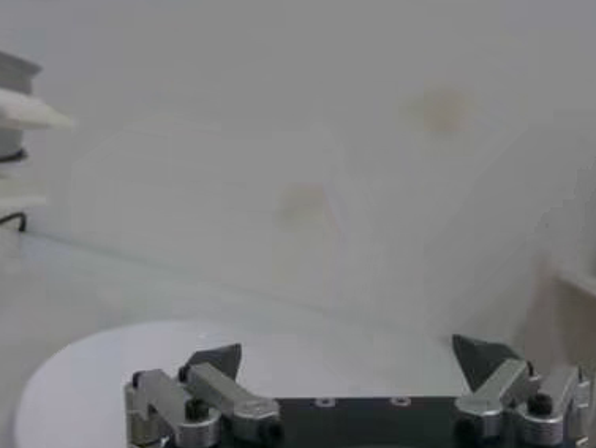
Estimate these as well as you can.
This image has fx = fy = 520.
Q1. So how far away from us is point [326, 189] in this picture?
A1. 724 millimeters.

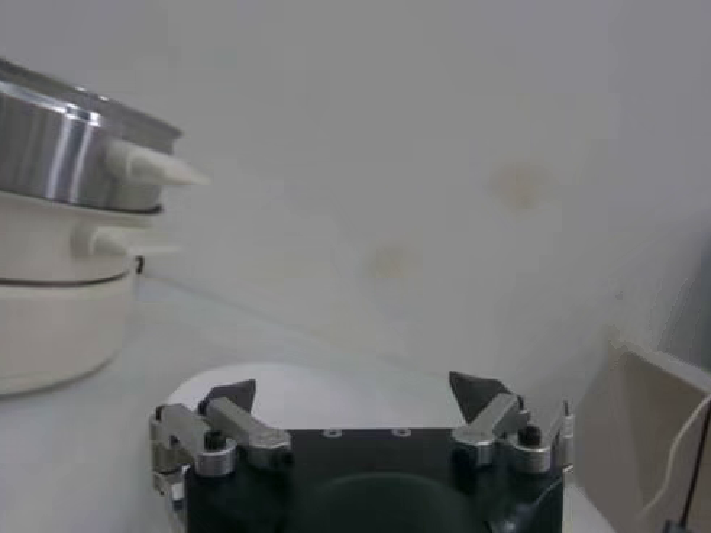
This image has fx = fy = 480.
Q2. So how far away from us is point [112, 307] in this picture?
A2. 383 millimeters.

